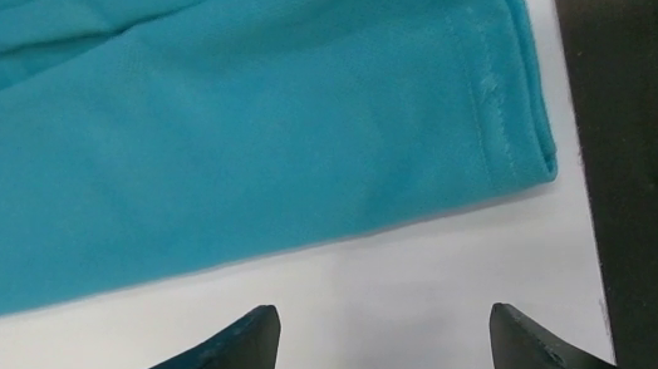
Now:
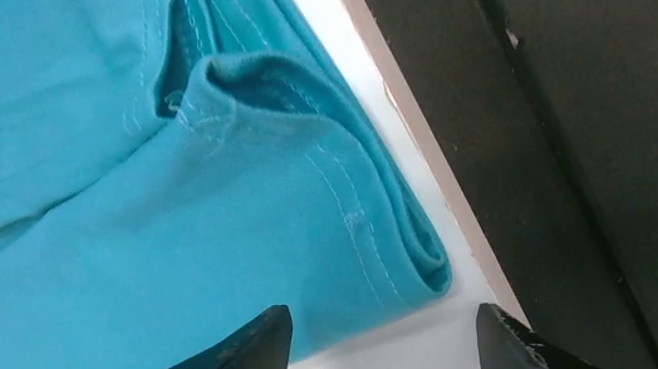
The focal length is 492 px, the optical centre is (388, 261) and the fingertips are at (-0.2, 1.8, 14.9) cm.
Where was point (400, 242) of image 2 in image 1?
[529, 117]
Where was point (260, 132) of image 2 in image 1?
out of view
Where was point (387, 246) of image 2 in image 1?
[514, 119]
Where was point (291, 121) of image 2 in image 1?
out of view
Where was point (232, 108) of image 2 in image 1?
out of view
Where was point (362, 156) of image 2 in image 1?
[508, 28]
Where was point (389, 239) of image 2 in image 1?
[518, 112]
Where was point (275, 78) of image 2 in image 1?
out of view
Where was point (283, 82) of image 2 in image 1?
out of view
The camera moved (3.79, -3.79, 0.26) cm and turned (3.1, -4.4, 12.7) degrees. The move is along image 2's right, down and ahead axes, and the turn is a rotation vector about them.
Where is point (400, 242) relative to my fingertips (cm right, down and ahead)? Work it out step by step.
Same point in image 1: (529, 117)
Lens distortion: small
With the camera's turn undone = (529, 117) rotated by (-3.1, 4.4, -12.7) degrees = (535, 111)
Parallax in x = 535 - 400 = 135 px
Pixels from centre = 535 - 388 = 147 px
Depth = (focal length * move right - pixels from centre * move ahead) / parallax = (492 * 3.79 - 147 * 0.26) / 135 = (1864.68 - 38.22) / 135 = 1826.46 / 135 = 13.5 cm
Right of the camera = (x - centre x) * depth / focal length = (400 - 388) * 13.5 / 492 = 0.3 cm
Down from the camera = (y - centre y) * depth / focal length = (242 - 261) * 13.5 / 492 = -0.5 cm
Offset = (right, down, depth) - fingertips = (0.3, -0.5, 13.5) - (-0.2, 1.8, 14.9) = (0.5, -2.3, -1.4) cm
If I closed now, would that point be between the fingertips? no
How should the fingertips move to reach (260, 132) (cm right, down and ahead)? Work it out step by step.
Same point in image 1: out of view, so can't triangulate
Estimated depth ≈ 14.2 cm
Right of the camera = (x - centre x) * depth / focal length = (260 - 388) * 14.2 / 492 = -3.7 cm
Down from the camera = (y - centre y) * depth / focal length = (132 - 261) * 14.2 / 492 = -3.7 cm
Offset = (right, down, depth) - fingertips = (-3.7, -3.7, 14.2) - (-0.2, 1.8, 14.9) = (-3.5, -5.5, -0.7) cm
If I closed now, would that point be between the fingertips? no
